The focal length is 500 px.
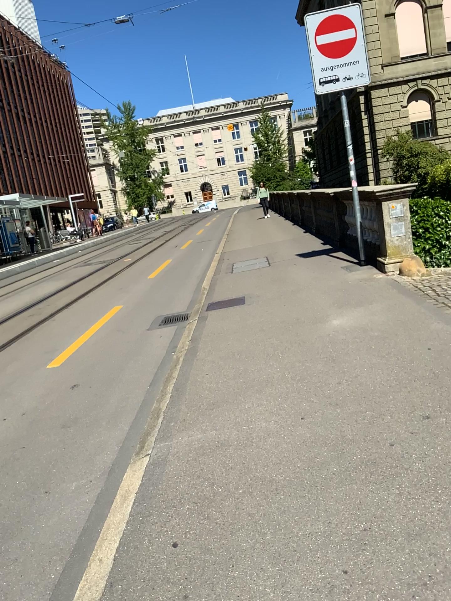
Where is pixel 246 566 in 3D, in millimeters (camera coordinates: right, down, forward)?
(78, 1028, 1938)

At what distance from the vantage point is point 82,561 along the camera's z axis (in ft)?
7.42

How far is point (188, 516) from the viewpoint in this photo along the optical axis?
2.31 meters

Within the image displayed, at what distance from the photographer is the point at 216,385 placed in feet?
12.3

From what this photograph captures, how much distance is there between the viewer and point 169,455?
9.53 ft

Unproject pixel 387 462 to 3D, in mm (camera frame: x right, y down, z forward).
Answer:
(769, 781, 2402)

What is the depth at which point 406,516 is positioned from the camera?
2023mm

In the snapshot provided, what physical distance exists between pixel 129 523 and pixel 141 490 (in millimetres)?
254

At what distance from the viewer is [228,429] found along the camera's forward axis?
3066mm

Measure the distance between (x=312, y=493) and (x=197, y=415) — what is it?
1.19m

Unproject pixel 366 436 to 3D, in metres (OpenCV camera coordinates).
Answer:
(0.74, 0.73, 2.66)

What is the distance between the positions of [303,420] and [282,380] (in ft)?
2.07

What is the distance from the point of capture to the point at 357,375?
344 centimetres

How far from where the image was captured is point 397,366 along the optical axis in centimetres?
348

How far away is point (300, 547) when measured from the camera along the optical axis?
1.98 m
